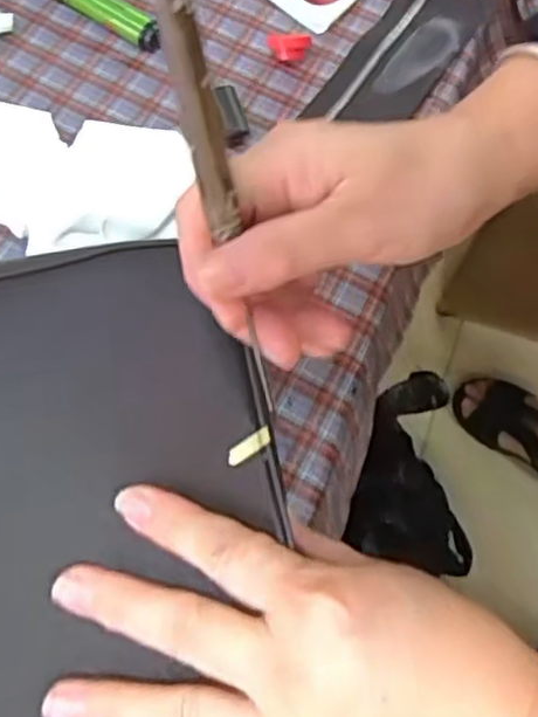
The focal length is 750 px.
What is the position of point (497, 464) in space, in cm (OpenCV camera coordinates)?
(32.0, 13.8, 109.7)

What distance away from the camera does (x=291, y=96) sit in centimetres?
42.0

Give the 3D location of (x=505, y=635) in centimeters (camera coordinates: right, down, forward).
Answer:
(7.6, 8.3, 26.2)

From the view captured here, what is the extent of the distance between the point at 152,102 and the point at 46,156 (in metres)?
0.066

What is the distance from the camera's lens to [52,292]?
0.312 m

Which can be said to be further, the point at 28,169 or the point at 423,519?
the point at 423,519

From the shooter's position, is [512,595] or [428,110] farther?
[512,595]

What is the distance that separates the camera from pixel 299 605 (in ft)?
0.845

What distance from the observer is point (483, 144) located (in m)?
0.240

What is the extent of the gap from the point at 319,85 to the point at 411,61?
0.188ft

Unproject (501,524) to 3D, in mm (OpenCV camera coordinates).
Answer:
(319, 214, 1096)

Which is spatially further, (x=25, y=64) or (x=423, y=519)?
(x=423, y=519)

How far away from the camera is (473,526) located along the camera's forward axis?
110.0cm

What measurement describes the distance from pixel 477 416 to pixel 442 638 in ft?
2.874

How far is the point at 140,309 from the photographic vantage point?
12.39 inches

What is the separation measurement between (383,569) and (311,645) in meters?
0.034

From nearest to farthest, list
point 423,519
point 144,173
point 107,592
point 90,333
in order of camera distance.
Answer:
point 107,592
point 90,333
point 144,173
point 423,519

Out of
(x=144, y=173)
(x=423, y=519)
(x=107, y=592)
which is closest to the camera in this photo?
(x=107, y=592)

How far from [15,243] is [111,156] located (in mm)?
67

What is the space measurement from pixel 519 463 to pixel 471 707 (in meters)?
0.894

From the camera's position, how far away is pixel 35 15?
0.440 metres

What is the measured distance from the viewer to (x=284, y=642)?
10.00 inches

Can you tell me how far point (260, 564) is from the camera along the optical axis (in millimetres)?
270
